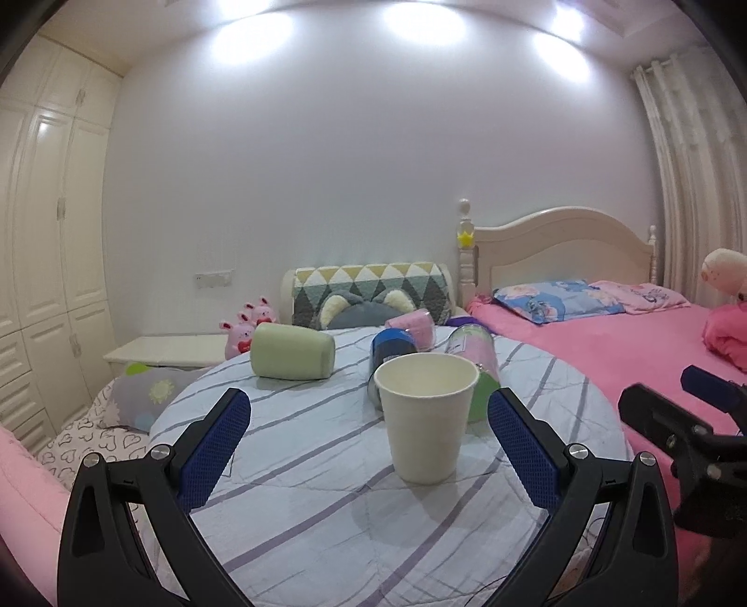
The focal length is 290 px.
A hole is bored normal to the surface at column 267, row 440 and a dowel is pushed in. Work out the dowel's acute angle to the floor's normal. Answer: Roughly 0°
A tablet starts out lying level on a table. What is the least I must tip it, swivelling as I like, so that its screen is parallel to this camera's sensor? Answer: Roughly 78°
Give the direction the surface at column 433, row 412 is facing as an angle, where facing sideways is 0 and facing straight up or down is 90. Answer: Roughly 8°
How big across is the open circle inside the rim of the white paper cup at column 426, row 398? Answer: Roughly 0.068 m
